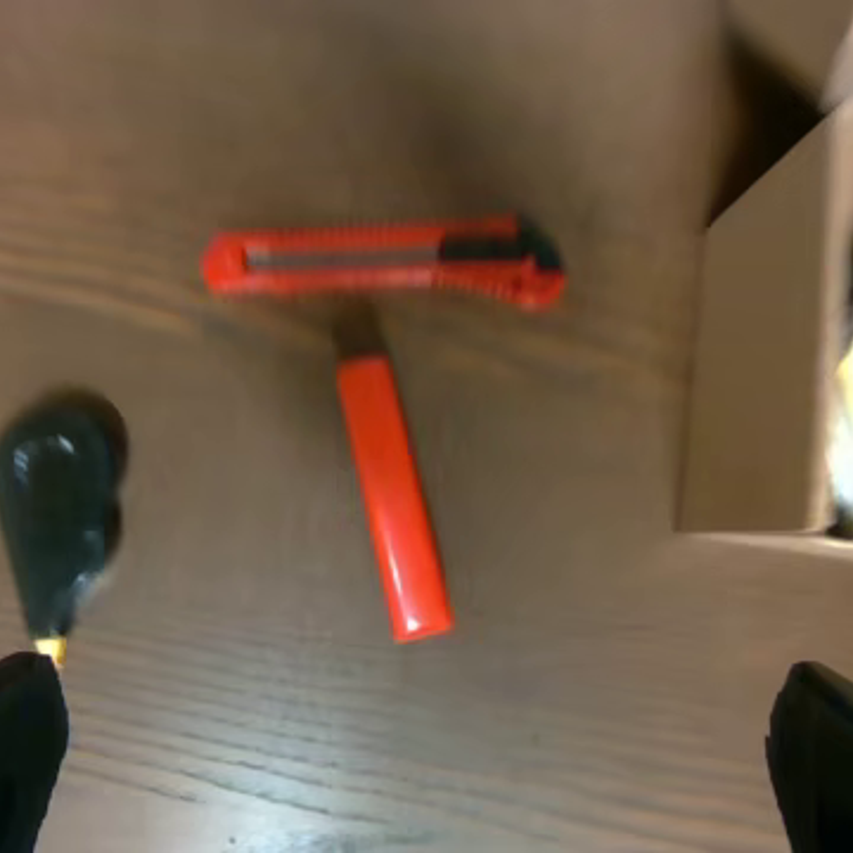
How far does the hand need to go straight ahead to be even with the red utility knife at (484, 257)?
24.7cm.
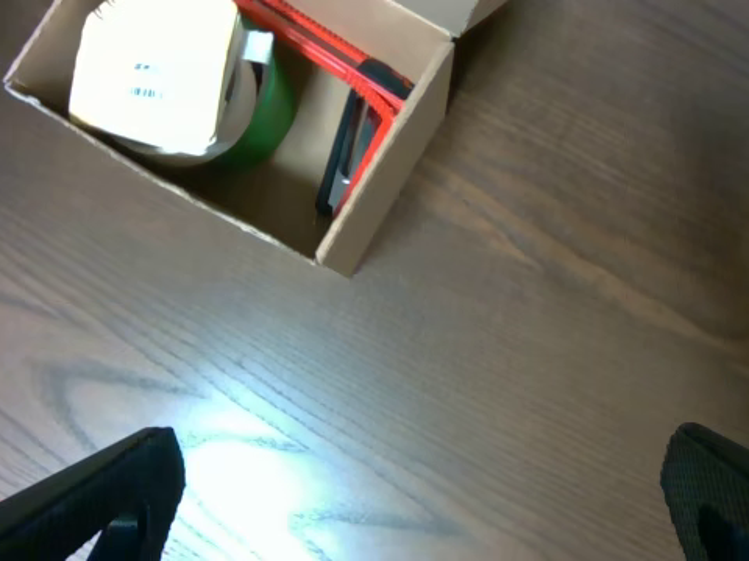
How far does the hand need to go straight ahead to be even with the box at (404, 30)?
22.4cm.
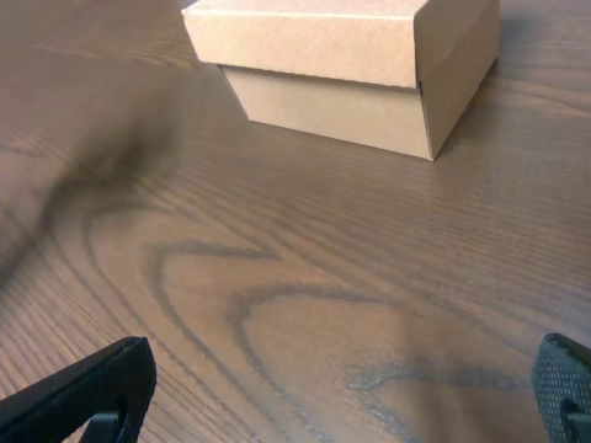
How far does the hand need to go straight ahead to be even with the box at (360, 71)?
19.0cm.
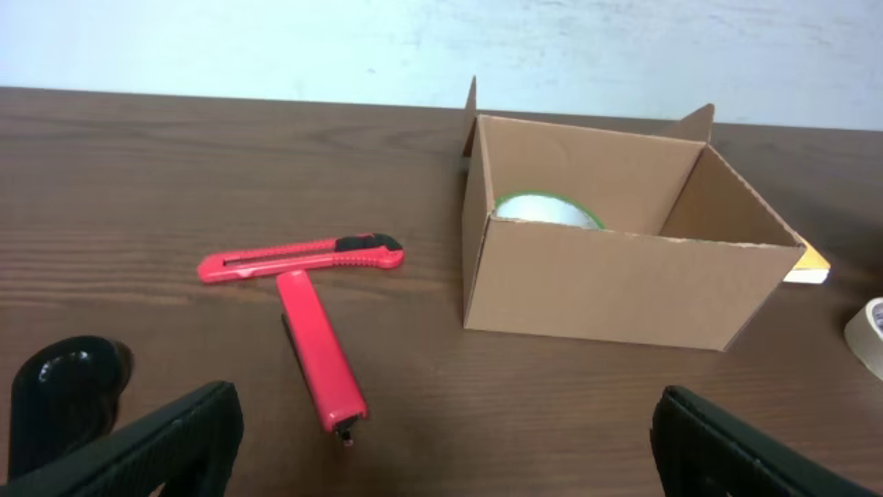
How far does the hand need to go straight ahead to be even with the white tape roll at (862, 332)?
19.3cm.
